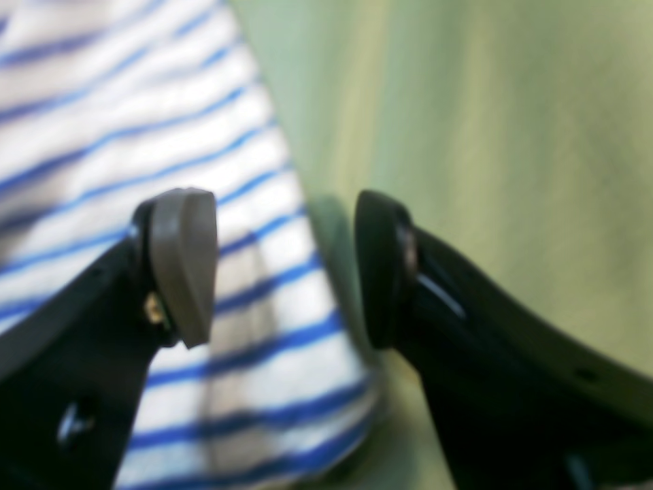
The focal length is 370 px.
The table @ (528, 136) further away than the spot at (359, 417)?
yes
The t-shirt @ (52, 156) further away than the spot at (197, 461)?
yes
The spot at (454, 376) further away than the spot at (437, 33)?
no
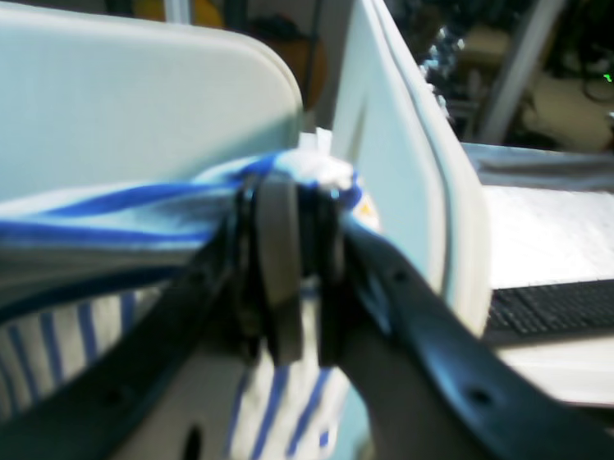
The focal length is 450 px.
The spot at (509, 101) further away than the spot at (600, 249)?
yes
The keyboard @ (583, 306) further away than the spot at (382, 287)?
yes
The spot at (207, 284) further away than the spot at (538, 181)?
no
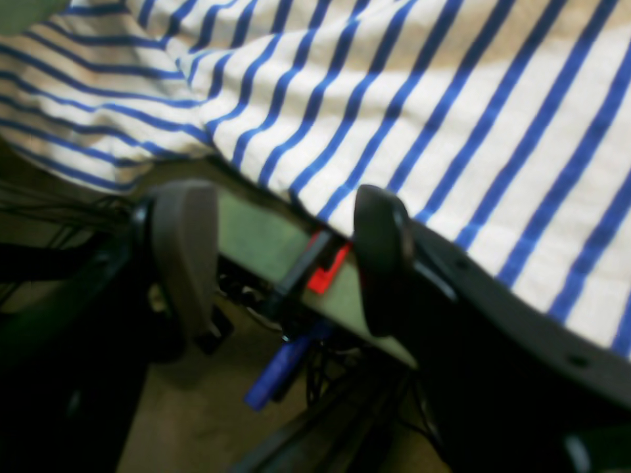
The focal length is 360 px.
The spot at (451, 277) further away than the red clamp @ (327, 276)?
no
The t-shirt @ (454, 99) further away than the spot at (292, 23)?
no
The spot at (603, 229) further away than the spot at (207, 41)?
no
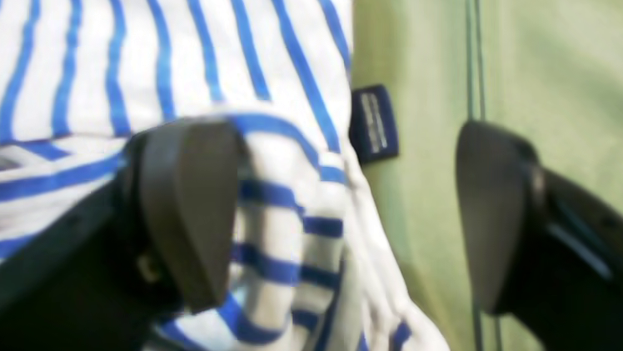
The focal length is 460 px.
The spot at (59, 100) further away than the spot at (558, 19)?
no
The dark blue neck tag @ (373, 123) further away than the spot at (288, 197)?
yes
